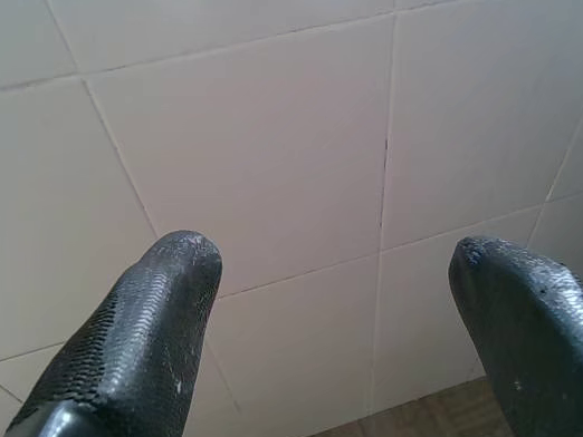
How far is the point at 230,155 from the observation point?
12.63 inches

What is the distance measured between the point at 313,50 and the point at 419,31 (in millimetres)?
72

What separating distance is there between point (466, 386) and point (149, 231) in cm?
70.8

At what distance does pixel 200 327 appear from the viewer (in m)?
0.086

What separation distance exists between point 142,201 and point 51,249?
0.078 meters

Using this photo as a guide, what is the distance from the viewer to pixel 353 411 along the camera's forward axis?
78.0 centimetres

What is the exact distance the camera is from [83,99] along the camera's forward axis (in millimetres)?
264

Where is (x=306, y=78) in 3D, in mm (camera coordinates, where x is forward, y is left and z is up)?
(292, -10, 91)

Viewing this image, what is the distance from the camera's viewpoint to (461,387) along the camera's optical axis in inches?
32.63

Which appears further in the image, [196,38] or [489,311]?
[196,38]

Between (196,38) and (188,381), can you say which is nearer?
(188,381)

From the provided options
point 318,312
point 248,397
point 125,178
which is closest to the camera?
point 125,178

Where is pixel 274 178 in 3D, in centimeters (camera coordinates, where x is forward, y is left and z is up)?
(34.8, 1.3, 3.1)

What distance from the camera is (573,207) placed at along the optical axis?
49.1 centimetres

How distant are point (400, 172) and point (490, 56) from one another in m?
0.112

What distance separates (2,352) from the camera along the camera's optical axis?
0.413 metres

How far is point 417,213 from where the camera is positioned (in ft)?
1.393
